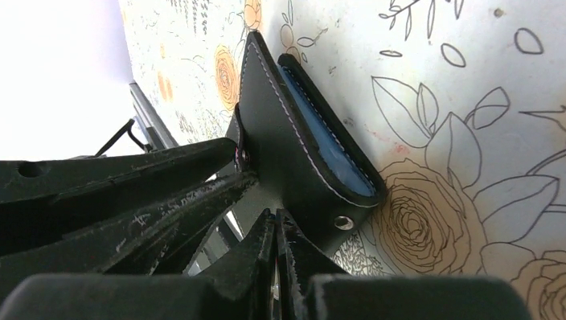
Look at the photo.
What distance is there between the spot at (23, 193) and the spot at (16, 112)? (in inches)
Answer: around 25.6 inches
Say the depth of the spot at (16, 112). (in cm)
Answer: around 62.3 centimeters
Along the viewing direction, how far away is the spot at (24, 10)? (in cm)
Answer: around 57.4 centimeters
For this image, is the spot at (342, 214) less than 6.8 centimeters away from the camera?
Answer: no
